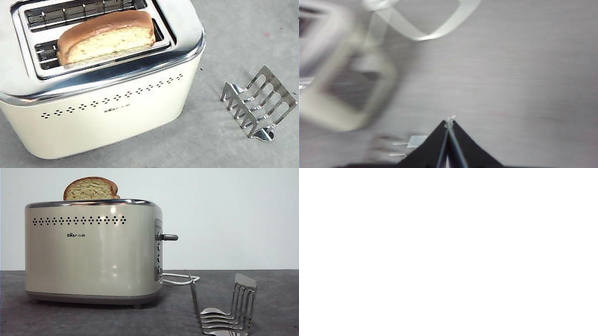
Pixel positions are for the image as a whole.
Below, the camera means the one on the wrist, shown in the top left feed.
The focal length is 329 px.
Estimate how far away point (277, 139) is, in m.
0.526
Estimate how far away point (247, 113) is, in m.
0.495
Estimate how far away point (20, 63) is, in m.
0.334
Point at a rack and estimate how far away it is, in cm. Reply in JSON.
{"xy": [260, 102], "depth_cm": 55.4}
